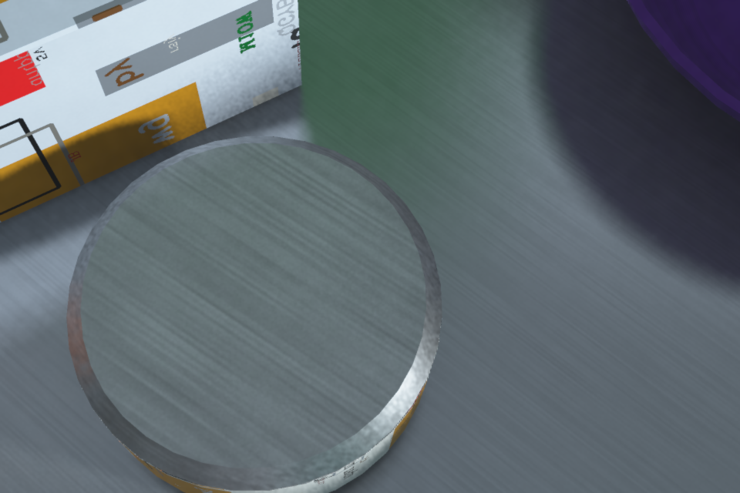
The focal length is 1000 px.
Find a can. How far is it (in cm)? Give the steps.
Pixel: (255, 317)
Edge pixels: (66, 314), (442, 314)
Apparent span = 442 − 66 = 376 px
True span ≈ 8.4 cm
Depth = focal length × true span ÷ apparent span = 1000 × 8.4 ÷ 376 = 22.3 cm
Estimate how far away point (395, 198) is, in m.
0.237
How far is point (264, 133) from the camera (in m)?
0.279
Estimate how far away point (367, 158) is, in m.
0.277
